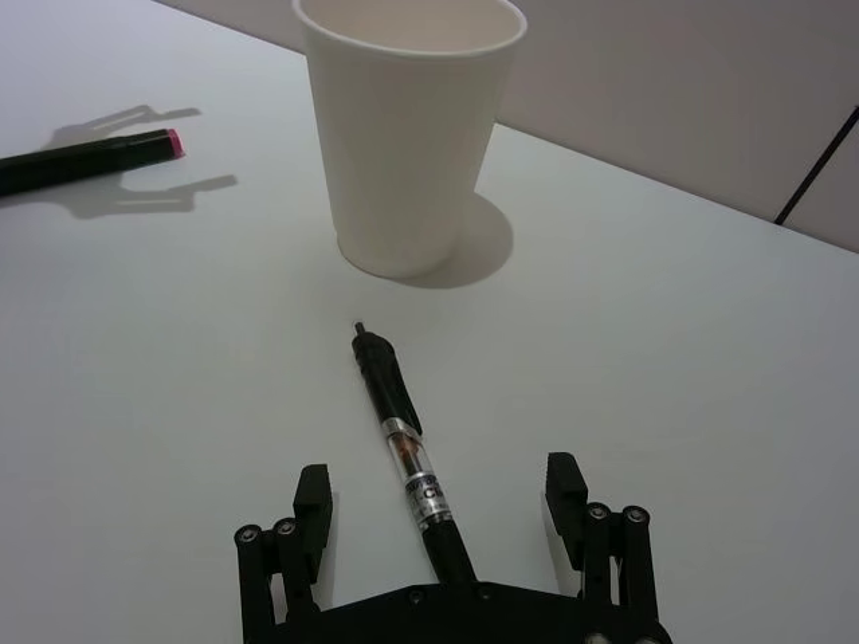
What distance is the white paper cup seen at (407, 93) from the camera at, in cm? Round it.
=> About 19 centimeters
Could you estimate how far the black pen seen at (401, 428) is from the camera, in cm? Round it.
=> About 20 centimeters
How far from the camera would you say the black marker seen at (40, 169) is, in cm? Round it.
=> About 28 centimeters
